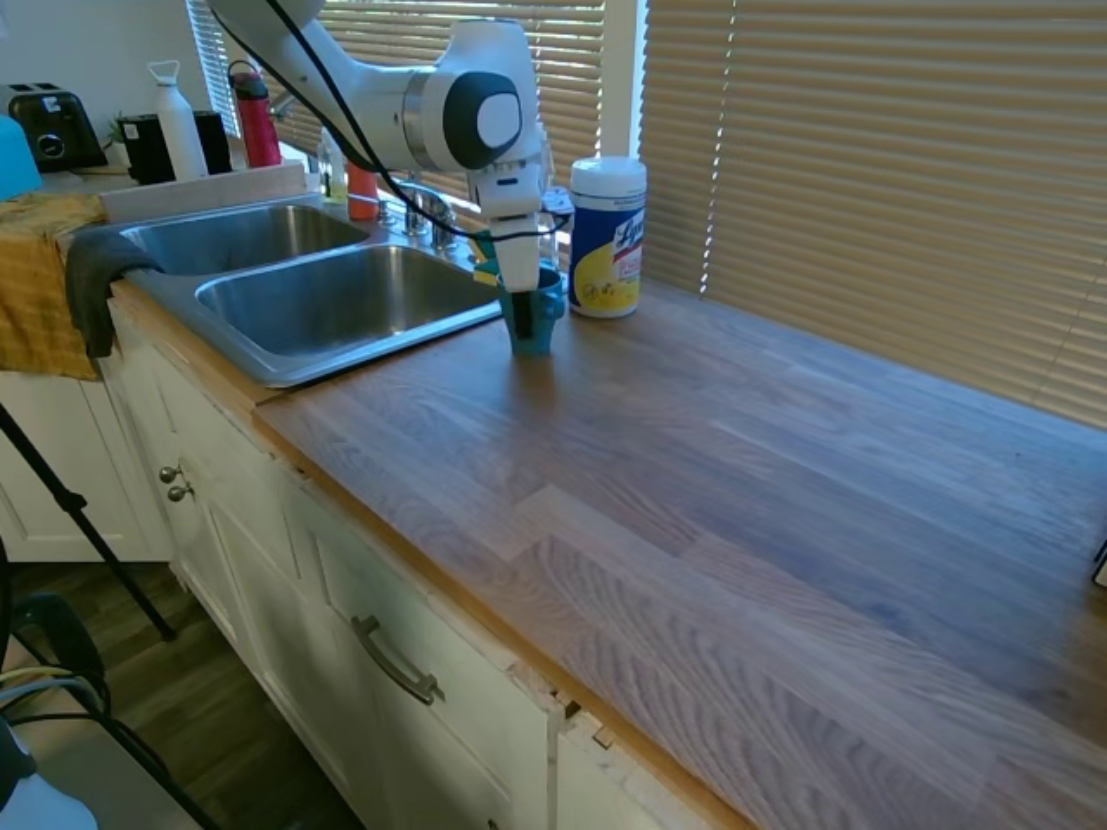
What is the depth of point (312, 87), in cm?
59.5
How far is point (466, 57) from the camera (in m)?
0.619
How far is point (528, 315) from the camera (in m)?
0.822
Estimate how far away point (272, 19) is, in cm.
45.7
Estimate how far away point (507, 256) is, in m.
0.703
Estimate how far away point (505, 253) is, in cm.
70.1
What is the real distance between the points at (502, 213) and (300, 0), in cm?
27.6
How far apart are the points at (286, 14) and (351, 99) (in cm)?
18.5
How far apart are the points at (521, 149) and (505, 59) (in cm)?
8.5
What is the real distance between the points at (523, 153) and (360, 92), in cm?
16.7
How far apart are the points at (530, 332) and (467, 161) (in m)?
0.255
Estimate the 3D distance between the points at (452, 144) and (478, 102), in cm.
4.2
